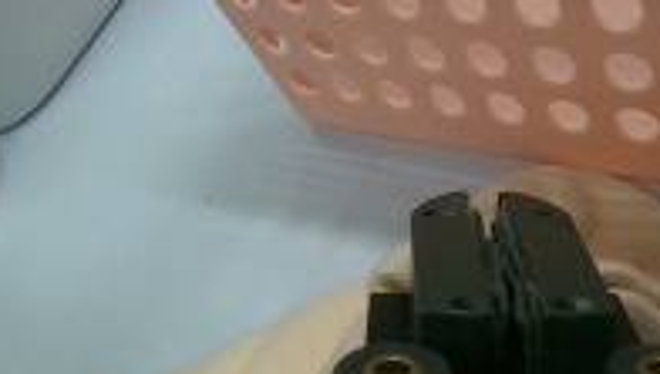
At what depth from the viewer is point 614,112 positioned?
0.468 feet

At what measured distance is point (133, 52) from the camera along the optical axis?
0.956 feet

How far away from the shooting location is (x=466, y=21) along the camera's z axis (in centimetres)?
14.3

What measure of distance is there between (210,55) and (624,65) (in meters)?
0.17

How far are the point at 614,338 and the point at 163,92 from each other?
8.49 inches

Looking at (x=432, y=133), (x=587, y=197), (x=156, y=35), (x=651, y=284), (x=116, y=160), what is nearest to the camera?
(x=651, y=284)

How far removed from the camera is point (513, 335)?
82 millimetres

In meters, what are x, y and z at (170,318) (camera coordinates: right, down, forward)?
(-0.041, 0.035, 0.197)

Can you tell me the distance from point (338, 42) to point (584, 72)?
2.32 inches

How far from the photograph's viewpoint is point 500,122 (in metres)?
0.17

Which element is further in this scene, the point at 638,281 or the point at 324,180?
the point at 324,180

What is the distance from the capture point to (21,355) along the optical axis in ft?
0.70

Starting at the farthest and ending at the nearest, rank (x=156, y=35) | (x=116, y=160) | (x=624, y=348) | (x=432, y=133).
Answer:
(x=156, y=35), (x=116, y=160), (x=432, y=133), (x=624, y=348)

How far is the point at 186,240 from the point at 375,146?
0.06m

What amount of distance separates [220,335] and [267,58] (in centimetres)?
7.2

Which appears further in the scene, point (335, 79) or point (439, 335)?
point (335, 79)

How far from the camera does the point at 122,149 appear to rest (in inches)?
10.01

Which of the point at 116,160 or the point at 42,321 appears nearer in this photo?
the point at 42,321

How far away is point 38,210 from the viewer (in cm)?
25.2

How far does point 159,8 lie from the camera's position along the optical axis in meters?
0.30

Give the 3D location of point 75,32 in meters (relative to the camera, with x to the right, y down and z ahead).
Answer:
(-0.096, -0.059, 0.298)

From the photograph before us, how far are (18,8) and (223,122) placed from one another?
94mm

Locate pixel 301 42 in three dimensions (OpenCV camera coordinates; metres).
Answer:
(-0.006, -0.035, 0.180)
